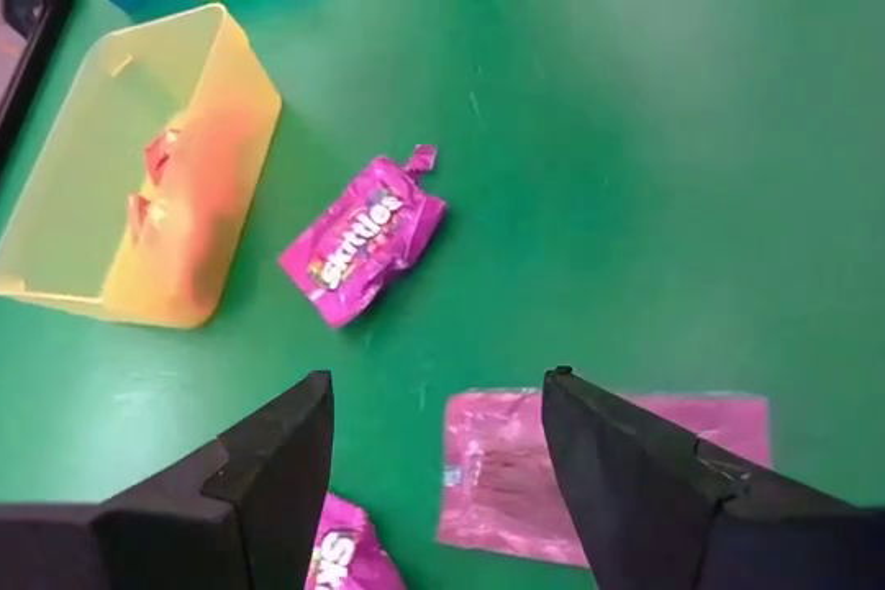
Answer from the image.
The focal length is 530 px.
To line up with the magenta packet located at (346, 564), the gripper must shift left.
To line up with the pale pink packet located at (518, 477), the gripper must shift right.
In the camera picture, the vertical way to aim at the pale pink packet located at (518, 477) is down.
The forward distance from the fingertips along the tool axis to the magenta packet located at (346, 564) is 2.5 inches.
Only counting the approach direction, the pale pink packet located at (518, 477) is forward of the fingertip plane by 2.7 inches.
